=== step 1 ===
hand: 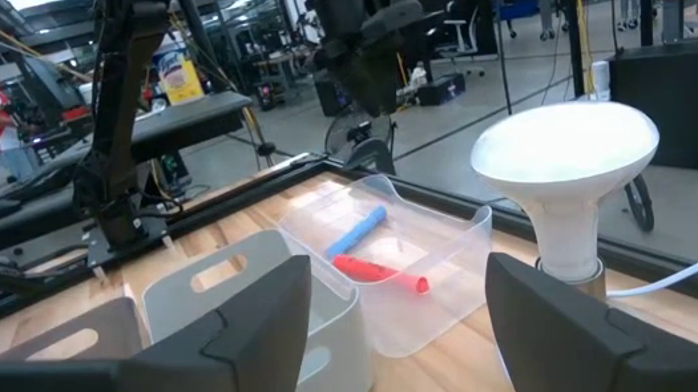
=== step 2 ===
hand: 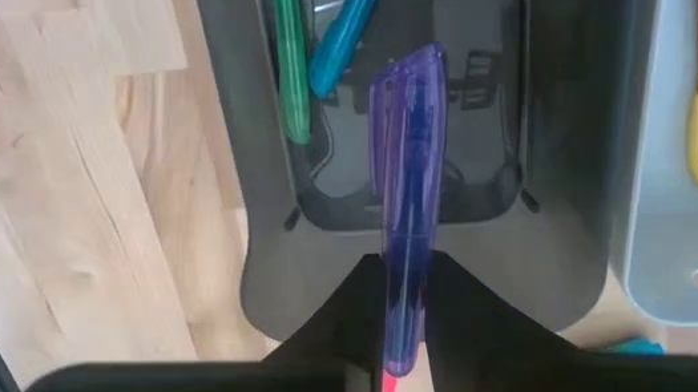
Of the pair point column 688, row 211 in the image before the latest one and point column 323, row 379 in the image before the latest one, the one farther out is point column 688, row 211 in the image before the latest one.
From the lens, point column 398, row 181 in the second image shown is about 89mm away.
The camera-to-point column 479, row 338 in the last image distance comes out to 64mm.
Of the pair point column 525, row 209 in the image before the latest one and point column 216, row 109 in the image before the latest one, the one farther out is point column 216, row 109 in the image before the latest one.
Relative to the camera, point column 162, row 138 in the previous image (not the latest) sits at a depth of 1088mm.
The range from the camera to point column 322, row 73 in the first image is 509mm.
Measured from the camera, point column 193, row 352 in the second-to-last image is 60mm away.
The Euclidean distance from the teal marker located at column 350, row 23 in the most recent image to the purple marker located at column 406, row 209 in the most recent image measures 128mm.
